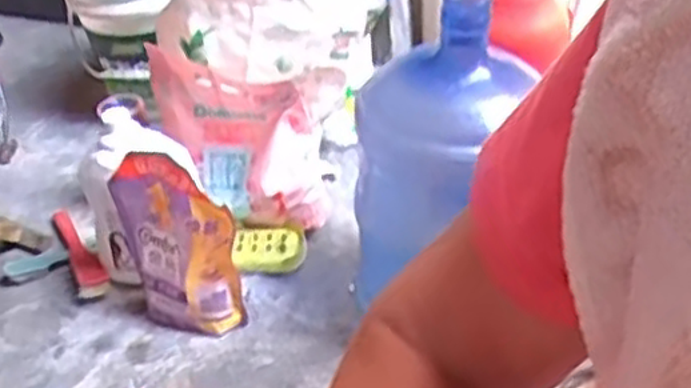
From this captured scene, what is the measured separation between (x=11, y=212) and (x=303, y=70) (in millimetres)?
554

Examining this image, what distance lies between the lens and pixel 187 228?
3.517ft

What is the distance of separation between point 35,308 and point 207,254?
0.316 m

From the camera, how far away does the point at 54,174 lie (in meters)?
1.493

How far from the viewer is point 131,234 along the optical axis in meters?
1.149

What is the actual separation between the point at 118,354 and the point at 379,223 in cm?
39.1

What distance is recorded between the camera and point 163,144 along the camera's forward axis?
117.0 cm

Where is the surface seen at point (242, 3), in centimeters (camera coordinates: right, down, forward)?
(-15.4, -28.5, 128.0)

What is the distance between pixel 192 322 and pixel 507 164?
906mm

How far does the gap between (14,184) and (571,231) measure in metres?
1.310

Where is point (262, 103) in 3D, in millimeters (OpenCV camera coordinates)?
(-116, -126, 1193)

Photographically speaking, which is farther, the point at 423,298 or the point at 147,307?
the point at 147,307

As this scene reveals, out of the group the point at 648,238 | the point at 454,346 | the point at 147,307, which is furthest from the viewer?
the point at 147,307

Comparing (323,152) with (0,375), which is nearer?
(0,375)

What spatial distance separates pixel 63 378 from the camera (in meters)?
1.118

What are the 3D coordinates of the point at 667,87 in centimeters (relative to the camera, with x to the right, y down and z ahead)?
(8.4, -2.8, 23.1)

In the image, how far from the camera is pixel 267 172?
125.4 centimetres

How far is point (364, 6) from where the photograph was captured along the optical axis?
128.1 cm

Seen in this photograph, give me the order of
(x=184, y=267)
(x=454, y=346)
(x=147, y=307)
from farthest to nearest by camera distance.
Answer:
(x=147, y=307)
(x=184, y=267)
(x=454, y=346)

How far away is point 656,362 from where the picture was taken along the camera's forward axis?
0.255 metres

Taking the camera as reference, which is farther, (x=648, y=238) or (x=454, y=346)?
(x=454, y=346)

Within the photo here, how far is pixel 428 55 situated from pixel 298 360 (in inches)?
17.65

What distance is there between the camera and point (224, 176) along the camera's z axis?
4.160 feet
